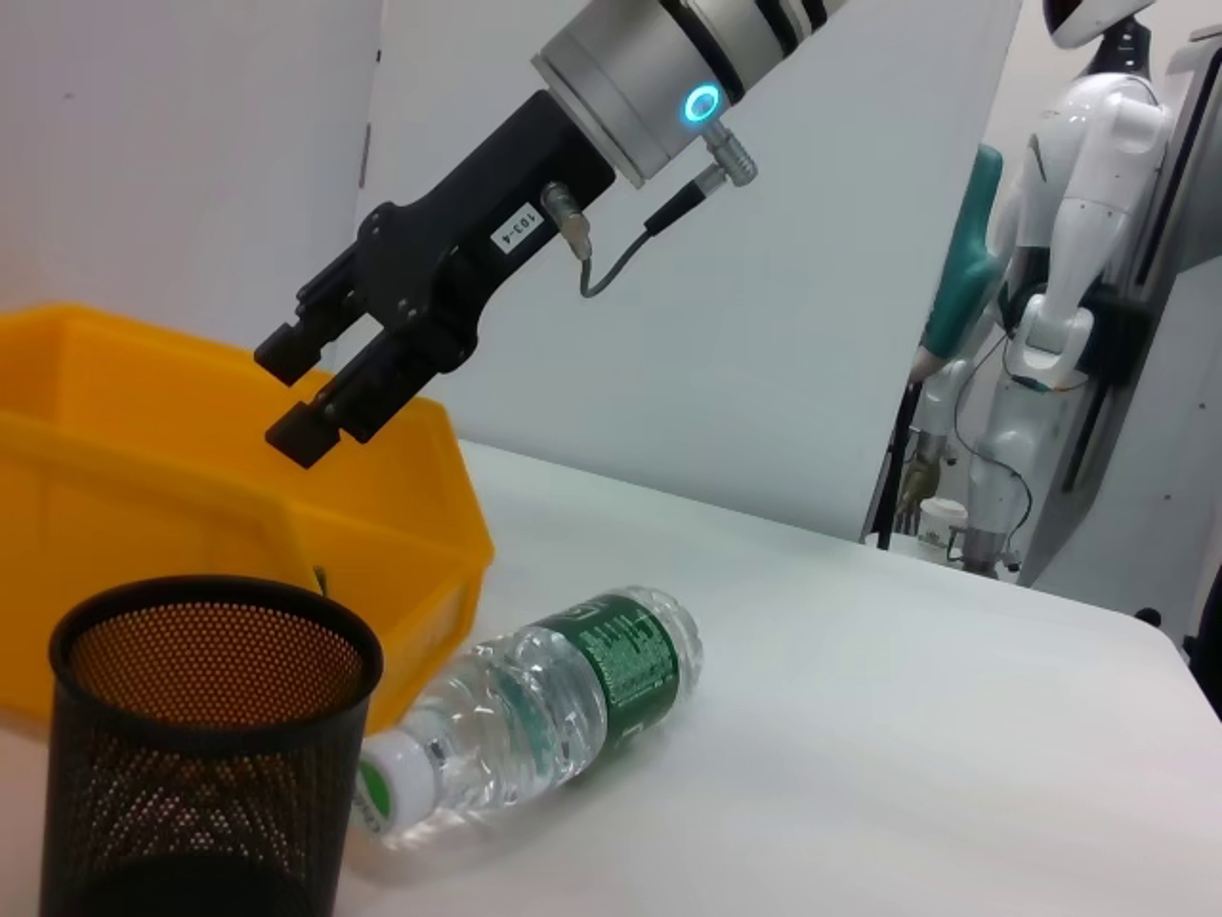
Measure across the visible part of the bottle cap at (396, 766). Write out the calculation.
Actual size ≈ 3.2 cm
Edge pixels: (396, 730), (396, 831)
Size in the image = 831 − 730 = 101 px
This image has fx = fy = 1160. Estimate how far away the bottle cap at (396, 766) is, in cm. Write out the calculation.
Distance = focal length × actual size / size in the image = 1160 × 3.2 / 101 = 36.8 cm
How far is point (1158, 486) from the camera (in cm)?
190.1
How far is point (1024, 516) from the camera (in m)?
1.80
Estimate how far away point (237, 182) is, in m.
0.66
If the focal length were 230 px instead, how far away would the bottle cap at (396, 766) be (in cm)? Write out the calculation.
Distance = focal length × actual size / size in the image = 230 × 3.2 / 101 = 7.3 cm
